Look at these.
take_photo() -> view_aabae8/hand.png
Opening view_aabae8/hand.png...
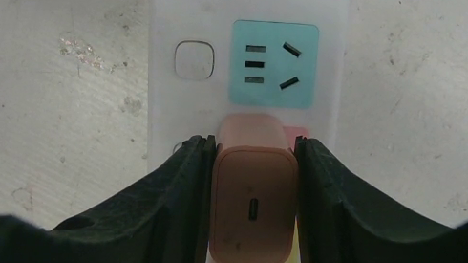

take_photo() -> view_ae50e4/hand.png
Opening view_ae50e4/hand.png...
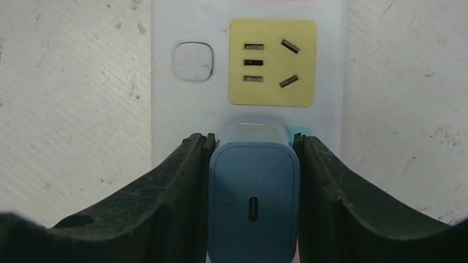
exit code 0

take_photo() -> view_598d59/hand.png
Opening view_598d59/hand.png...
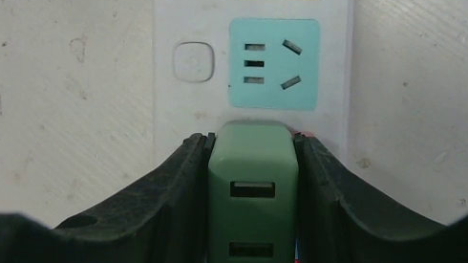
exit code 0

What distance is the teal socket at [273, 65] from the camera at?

161 millimeters

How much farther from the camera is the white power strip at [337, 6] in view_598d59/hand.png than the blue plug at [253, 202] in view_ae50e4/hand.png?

27 millimeters

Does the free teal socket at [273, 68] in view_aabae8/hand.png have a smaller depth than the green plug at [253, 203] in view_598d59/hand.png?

No

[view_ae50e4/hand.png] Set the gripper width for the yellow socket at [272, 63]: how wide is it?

35 millimeters

